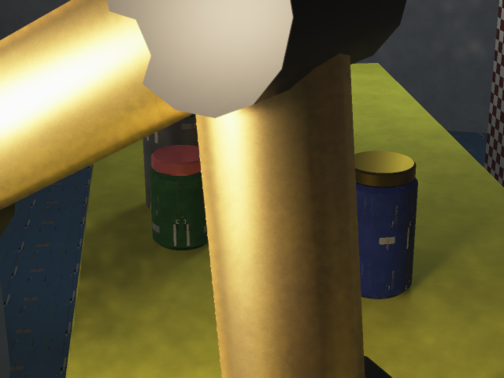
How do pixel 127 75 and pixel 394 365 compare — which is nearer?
pixel 127 75

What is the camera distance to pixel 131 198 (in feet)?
3.94

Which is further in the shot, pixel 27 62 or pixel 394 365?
pixel 394 365

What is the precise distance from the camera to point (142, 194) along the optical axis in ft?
3.97

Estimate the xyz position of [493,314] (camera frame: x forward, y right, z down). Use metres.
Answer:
(0.913, 0.234, 0.122)

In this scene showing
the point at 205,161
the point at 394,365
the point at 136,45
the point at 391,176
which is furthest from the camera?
the point at 391,176

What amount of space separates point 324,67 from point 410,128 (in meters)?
1.05

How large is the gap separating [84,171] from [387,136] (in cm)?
193.6

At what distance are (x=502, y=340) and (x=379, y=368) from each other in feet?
1.14

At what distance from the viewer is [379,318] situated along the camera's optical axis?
2.975ft

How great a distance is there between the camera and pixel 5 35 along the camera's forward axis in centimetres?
388.4

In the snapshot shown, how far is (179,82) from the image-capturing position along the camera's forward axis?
17.02 inches

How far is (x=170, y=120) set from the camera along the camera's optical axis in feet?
1.56

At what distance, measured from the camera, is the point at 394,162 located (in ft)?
3.02

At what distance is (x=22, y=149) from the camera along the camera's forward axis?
46.9cm

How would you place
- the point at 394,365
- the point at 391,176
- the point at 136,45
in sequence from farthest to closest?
the point at 391,176
the point at 394,365
the point at 136,45

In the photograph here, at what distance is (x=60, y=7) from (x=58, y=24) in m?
0.01

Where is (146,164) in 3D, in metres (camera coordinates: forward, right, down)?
(1.135, -0.128, -0.030)

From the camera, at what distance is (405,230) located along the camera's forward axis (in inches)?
36.15

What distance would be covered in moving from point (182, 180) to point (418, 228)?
0.29m

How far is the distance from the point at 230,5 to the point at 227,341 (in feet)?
0.60

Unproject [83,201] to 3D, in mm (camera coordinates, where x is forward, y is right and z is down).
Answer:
(2951, -529, 38)
